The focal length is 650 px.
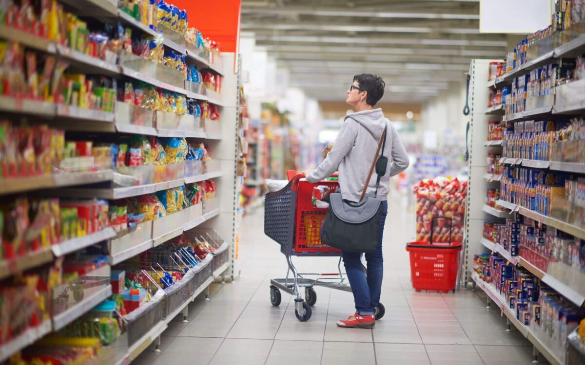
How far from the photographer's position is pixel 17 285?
2.46 metres

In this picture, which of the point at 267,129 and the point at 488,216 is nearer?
the point at 488,216

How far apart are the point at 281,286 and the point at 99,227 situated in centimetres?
226

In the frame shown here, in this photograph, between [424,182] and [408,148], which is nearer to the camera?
[424,182]

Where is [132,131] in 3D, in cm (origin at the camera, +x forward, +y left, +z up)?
(357, 88, 28)

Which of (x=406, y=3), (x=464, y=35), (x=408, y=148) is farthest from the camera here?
(x=408, y=148)

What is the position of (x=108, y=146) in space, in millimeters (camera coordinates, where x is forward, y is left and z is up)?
(3416, 964, 188)

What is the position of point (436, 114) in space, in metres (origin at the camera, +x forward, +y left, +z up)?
(34.47, -7.59, 3.59)

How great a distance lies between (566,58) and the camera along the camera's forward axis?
12.8 ft

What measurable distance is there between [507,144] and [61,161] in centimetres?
345

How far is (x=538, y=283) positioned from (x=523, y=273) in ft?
0.70

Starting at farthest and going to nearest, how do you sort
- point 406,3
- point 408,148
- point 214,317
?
point 408,148 > point 406,3 > point 214,317

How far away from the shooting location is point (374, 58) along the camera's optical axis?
22.1m

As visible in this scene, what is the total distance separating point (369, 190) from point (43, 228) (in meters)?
2.44

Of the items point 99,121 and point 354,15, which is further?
point 354,15

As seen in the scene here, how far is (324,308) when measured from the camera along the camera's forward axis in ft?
17.4

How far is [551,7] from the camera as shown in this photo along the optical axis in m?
5.90

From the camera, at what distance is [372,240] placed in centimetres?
435

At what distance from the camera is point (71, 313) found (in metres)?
2.79

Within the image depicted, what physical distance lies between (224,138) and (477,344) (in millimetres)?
3059

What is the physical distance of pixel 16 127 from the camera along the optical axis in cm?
247

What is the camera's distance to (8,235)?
7.93 ft

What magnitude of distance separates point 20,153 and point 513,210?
3.36 metres
